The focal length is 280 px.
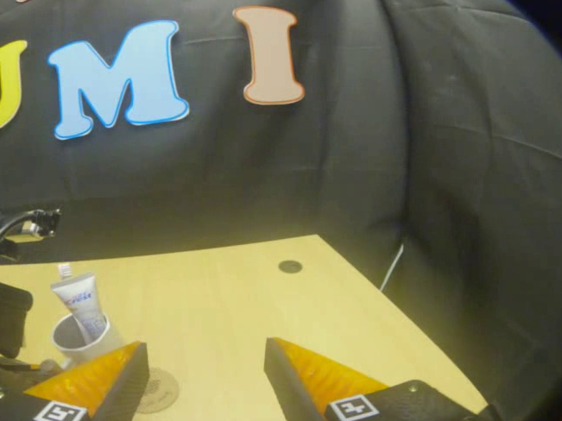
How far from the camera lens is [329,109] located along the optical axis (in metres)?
0.643

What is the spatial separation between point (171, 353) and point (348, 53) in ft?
2.652

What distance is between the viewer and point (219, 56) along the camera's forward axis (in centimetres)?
53.7

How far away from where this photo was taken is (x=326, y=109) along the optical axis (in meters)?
0.643

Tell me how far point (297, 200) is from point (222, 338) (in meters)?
0.440

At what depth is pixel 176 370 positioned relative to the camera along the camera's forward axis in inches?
11.43

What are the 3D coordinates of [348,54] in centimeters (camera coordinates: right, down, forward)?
(20.5, -44.4, 59.5)

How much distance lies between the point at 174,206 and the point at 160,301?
28.3cm

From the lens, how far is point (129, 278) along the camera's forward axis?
0.504 meters

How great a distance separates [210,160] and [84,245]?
1.406 feet

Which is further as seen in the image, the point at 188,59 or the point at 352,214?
the point at 352,214

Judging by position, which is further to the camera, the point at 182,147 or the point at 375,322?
the point at 182,147

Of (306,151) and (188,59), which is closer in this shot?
(188,59)

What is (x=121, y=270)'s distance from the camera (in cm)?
52.7

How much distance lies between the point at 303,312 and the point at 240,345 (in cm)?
13.4

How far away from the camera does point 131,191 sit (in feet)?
1.951

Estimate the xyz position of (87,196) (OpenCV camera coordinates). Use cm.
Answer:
(-47.2, -4.8, 56.6)

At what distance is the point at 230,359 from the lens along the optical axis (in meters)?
0.329

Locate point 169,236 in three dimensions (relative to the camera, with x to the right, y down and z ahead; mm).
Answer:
(-280, 75, 659)

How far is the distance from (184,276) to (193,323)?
16.4cm

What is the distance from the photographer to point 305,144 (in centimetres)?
66.4
